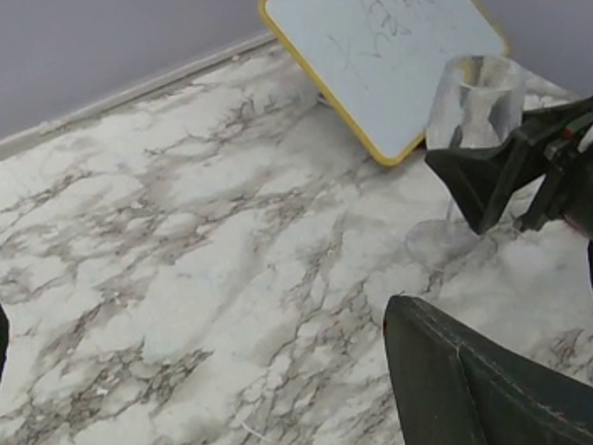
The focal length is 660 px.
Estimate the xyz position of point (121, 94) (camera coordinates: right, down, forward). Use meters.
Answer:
(-0.206, -0.151, 0.762)

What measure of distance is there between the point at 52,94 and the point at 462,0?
0.497 m

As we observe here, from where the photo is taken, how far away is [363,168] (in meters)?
0.694

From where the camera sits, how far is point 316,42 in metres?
0.660

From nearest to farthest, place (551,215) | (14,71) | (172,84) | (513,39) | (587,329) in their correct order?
1. (551,215)
2. (587,329)
3. (14,71)
4. (172,84)
5. (513,39)

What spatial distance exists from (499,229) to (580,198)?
7.76 inches

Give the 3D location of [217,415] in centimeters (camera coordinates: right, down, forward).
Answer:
(-5.9, 14.4, 48.5)

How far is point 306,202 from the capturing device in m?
0.654

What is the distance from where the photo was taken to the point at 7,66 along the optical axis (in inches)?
25.98

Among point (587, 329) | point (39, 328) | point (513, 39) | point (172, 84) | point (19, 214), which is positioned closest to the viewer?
point (39, 328)

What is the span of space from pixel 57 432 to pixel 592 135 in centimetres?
41.3

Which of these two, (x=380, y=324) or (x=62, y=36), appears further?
(x=62, y=36)

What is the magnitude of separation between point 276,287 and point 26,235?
240 mm

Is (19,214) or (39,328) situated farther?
(19,214)

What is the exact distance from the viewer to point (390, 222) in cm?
64.3

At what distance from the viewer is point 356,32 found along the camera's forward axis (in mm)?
695

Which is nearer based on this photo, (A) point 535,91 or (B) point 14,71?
(B) point 14,71

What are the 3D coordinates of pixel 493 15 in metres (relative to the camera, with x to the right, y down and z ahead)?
(0.260, -0.276, 0.910)

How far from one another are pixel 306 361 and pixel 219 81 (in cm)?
39.8

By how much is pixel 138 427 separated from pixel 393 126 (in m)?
0.384

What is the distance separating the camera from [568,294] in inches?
23.47

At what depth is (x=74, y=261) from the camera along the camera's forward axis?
0.578 meters

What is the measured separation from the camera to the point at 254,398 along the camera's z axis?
49.8 cm
